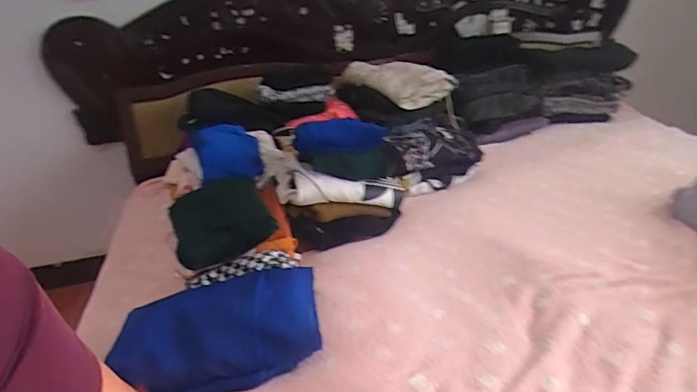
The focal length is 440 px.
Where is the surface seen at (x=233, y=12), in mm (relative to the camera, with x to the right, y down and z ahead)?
(-400, -638, 1534)

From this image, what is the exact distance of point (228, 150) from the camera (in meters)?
1.063

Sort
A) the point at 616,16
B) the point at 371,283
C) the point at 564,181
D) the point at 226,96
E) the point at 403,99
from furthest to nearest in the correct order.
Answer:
1. the point at 616,16
2. the point at 226,96
3. the point at 403,99
4. the point at 564,181
5. the point at 371,283

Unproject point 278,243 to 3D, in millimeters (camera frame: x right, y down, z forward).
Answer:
(-143, 96, 901)

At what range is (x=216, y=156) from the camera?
107.1 cm

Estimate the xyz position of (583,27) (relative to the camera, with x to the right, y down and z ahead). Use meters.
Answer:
(0.926, -0.664, 1.738)

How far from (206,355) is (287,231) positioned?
31.2 cm

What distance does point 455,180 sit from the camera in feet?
3.807

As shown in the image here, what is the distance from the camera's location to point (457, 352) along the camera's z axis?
27.56 inches

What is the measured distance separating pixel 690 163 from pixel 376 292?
89.0cm

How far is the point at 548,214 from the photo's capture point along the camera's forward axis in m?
0.973

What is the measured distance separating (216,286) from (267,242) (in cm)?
12.9

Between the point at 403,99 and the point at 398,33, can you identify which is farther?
the point at 398,33

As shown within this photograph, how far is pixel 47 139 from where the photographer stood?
1.571 meters

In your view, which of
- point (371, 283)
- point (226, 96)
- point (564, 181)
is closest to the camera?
point (371, 283)

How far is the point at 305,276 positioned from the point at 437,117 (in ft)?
2.458

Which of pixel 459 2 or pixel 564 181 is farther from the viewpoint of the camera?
pixel 459 2

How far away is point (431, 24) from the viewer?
1.516 m

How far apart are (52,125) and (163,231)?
31.12 inches

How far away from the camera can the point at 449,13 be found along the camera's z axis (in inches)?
61.10

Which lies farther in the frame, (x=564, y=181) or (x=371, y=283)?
(x=564, y=181)

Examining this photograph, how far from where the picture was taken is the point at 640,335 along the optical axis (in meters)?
0.676

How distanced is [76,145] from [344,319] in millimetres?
1292
